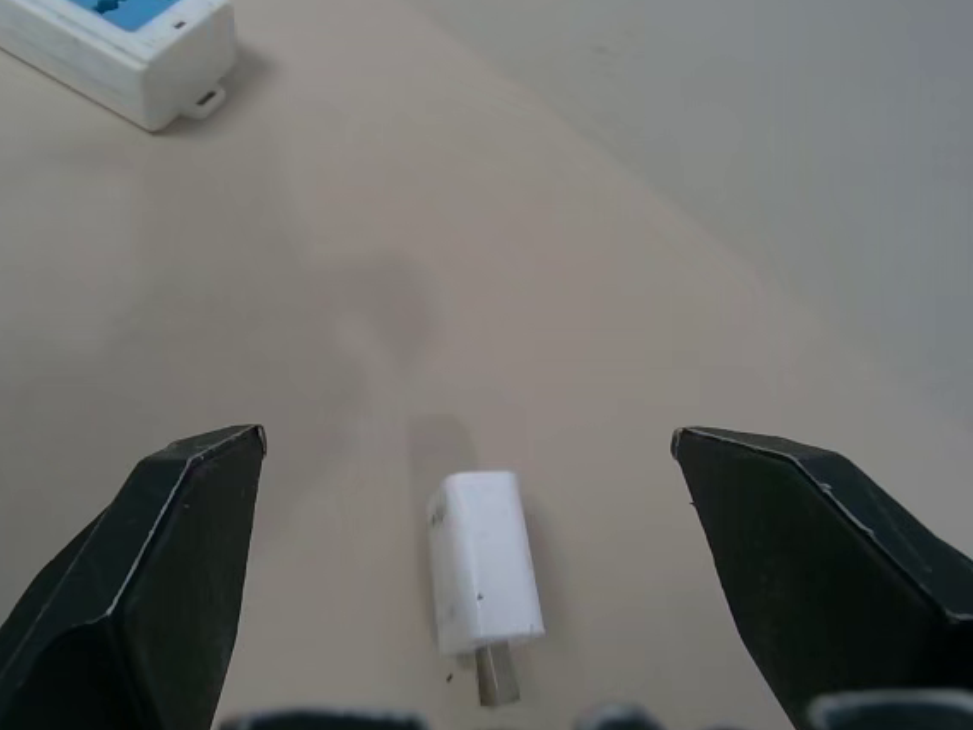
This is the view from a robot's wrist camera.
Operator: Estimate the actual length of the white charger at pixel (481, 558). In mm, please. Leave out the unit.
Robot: 65
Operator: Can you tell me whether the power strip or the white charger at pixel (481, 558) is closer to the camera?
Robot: white charger
